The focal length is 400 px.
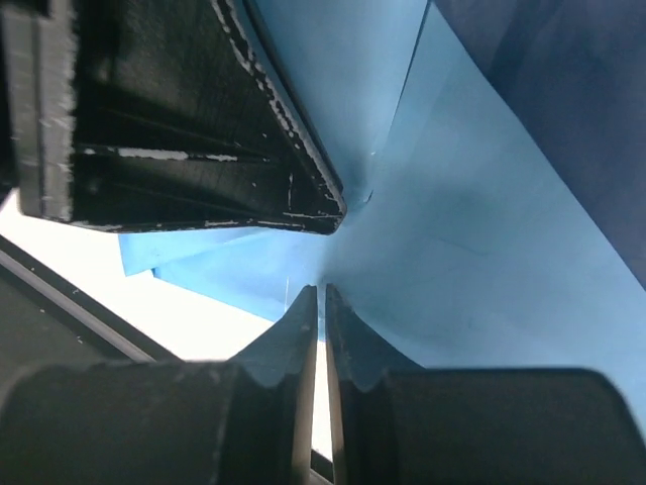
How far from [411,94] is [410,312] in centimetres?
7.6

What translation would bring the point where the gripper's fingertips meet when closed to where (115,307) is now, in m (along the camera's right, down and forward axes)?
(-0.121, 0.017, 0.080)

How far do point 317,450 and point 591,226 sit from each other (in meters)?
0.15

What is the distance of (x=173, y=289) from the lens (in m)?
0.20

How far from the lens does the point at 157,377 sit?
3.3 cm

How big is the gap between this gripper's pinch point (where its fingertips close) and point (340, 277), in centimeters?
1.1

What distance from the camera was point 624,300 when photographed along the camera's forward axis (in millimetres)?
114

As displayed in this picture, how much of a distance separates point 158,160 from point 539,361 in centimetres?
13.3

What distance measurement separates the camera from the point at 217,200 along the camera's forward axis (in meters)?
0.11

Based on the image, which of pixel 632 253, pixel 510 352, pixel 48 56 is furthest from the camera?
pixel 510 352

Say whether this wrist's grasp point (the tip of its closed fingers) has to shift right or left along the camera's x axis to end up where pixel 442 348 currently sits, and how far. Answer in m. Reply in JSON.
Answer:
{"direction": "right", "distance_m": 0.045}

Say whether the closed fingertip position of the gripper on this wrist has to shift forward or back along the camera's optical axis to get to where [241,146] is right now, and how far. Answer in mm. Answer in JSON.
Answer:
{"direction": "back", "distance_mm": 47}

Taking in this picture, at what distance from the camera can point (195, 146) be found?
9.7 cm

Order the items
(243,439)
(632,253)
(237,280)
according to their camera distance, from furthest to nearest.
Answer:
(237,280) > (632,253) > (243,439)

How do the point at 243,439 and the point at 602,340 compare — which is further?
the point at 602,340

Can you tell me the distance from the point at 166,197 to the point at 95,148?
0.085 ft

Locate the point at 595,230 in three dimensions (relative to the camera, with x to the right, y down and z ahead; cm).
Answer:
(7.8, -0.5, 11.3)

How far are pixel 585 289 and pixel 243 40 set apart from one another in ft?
0.38

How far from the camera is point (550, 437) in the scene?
30 millimetres

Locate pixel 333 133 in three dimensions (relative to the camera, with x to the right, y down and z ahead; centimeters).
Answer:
(0.3, -4.0, 13.9)

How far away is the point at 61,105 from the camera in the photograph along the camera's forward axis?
0.07 metres

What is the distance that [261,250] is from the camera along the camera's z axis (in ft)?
0.55

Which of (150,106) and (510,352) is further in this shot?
(510,352)

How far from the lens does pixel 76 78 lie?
0.07 m

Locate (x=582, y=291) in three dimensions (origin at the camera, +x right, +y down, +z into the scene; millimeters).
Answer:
(79, 13, 118)

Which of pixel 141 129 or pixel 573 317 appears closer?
pixel 141 129
